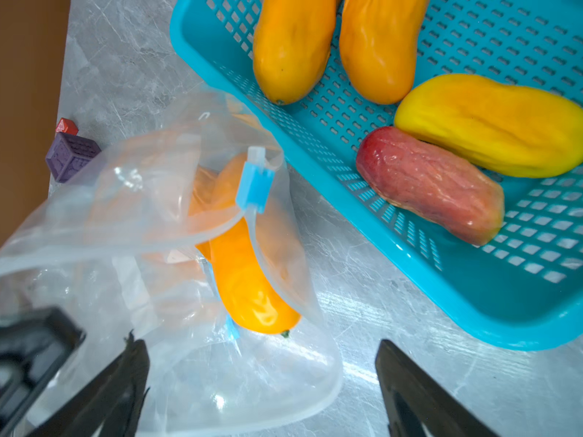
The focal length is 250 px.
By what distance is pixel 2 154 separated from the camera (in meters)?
0.386

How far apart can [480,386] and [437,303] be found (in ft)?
0.492

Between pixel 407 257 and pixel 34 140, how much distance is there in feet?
2.173

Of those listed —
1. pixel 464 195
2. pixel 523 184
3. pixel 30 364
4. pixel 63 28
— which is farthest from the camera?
pixel 63 28

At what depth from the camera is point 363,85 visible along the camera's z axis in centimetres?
23.5

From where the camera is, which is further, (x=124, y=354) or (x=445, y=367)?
(x=445, y=367)

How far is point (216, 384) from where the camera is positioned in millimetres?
316

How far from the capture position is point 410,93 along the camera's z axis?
8.89 inches

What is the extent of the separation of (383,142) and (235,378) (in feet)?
0.999

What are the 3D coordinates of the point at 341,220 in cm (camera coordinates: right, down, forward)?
(5.2, 0.1, 27.5)

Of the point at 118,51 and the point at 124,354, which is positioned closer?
the point at 124,354

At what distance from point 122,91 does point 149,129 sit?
0.092 metres

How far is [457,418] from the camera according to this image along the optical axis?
0.067 m

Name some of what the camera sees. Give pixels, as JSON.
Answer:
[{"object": "blue slider", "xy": [255, 181]}, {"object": "clear zip-top bag", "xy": [146, 212]}]

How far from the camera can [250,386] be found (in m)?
0.302

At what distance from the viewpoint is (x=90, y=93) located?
0.394 metres

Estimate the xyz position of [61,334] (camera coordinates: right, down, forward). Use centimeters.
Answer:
(-7.4, 3.5, 7.1)

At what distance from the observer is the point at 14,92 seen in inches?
15.32
